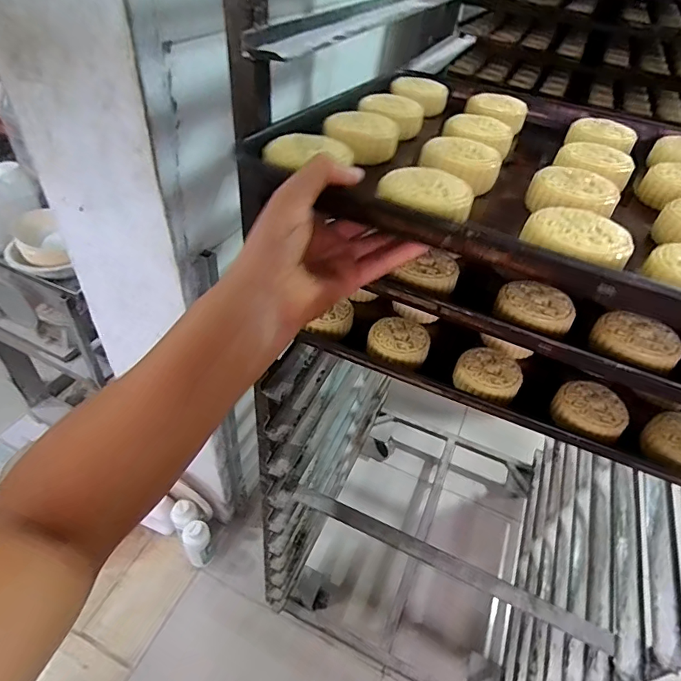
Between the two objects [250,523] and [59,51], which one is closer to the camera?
[59,51]

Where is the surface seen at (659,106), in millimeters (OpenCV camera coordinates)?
(926, -680, 1330)

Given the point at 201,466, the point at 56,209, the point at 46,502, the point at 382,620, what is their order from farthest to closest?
the point at 382,620 > the point at 201,466 > the point at 56,209 > the point at 46,502

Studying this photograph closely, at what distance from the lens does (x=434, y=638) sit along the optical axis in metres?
1.263

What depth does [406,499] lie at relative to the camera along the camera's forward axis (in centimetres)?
159.7

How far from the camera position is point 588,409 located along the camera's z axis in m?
0.446

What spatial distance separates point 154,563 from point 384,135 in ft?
4.630

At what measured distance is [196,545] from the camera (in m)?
1.284

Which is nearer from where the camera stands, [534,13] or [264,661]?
[264,661]

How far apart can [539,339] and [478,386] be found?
0.095m

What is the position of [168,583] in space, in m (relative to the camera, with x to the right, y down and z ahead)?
(-0.501, 0.709, 1.339)

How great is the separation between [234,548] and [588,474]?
101.9cm

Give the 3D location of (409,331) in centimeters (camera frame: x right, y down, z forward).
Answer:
(7.6, -1.0, 50.5)

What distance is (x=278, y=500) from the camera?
0.783 meters

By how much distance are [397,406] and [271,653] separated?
0.839 meters

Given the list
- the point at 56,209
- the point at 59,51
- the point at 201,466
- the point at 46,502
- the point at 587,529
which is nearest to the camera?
the point at 46,502

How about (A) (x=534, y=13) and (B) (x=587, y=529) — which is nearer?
(B) (x=587, y=529)

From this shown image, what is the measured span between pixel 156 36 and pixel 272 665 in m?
1.448

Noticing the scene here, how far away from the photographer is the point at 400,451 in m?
1.674

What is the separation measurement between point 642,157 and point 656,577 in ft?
1.846

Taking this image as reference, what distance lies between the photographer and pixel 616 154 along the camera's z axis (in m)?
0.424

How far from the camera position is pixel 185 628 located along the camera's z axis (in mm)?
1287

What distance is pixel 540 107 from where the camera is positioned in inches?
21.55
